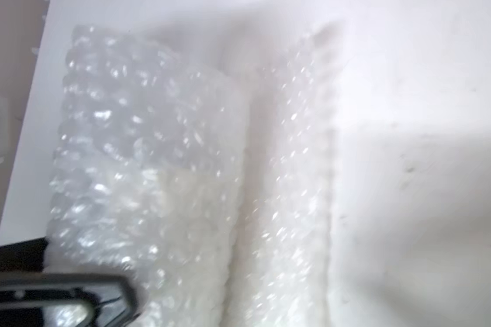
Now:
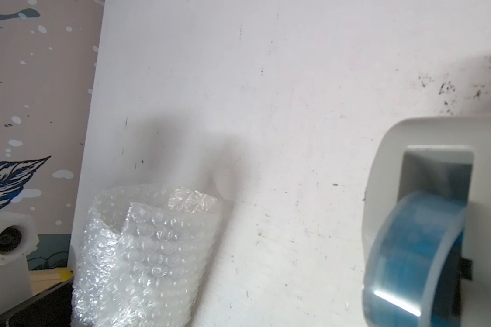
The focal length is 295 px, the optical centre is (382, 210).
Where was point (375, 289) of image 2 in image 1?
moved
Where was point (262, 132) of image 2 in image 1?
[409, 8]
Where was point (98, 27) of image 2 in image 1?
out of view
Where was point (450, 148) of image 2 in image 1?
out of view
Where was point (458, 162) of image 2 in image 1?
out of view
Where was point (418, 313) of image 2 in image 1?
moved
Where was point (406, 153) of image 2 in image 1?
out of view
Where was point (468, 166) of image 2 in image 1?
out of view
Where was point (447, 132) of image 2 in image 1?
out of view
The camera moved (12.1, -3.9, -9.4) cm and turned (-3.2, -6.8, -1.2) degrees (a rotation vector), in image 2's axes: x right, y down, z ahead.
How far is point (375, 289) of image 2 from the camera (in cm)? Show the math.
Match in image 1: it moved, so can't triangulate
Depth ≈ 7.9 cm
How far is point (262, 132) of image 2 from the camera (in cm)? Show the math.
Match in image 1: (409, 8)
Lens distortion: small, but non-square pixels can throw off triangulation
Depth ≈ 22.2 cm
